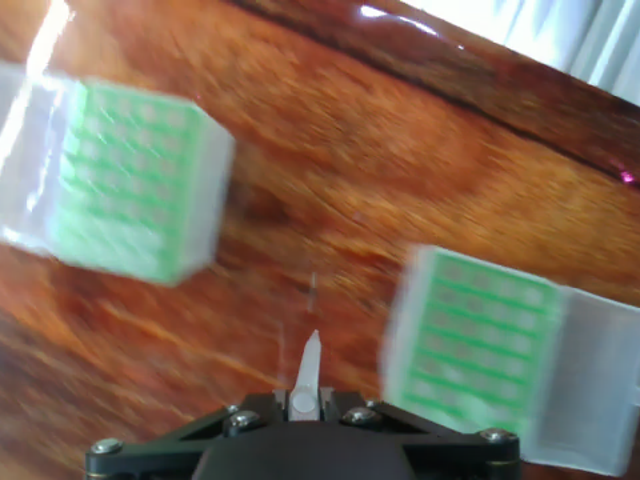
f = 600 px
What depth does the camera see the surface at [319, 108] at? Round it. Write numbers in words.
fifty-five centimetres
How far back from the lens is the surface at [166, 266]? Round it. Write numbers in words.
forty-two centimetres
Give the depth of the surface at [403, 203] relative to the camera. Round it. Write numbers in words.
fifty-five centimetres
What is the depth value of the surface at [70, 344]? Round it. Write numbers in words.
fifty-seven centimetres
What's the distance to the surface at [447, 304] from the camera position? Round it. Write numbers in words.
forty-two centimetres
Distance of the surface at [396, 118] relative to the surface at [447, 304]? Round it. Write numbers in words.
twenty centimetres
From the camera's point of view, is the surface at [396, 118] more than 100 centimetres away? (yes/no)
no
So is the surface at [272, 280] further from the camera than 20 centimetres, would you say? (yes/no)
yes
